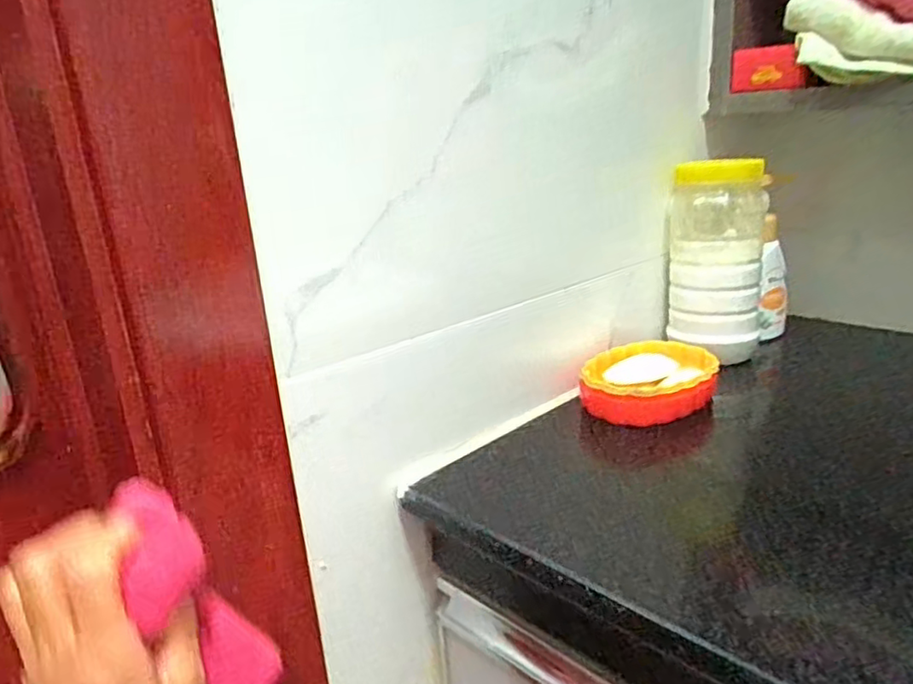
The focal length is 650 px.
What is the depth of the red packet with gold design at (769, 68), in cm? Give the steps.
Edge pixels: (730, 78), (809, 73)
Actual size ~ 6.6 cm
Size in the image = sqrt((809 - 730)**2 + (78 - 73)**2) = 79 px
Depth = focal length * actual size / size in the image = 650 * 6.6 / 79 = 54.3 cm
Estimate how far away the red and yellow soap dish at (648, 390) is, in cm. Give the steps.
Edge pixels: (578, 383), (717, 383)
Actual size ~ 10.9 cm
Size in the image = 717 - 578 = 139 px
Depth = focal length * actual size / size in the image = 650 * 10.9 / 139 = 51.0 cm
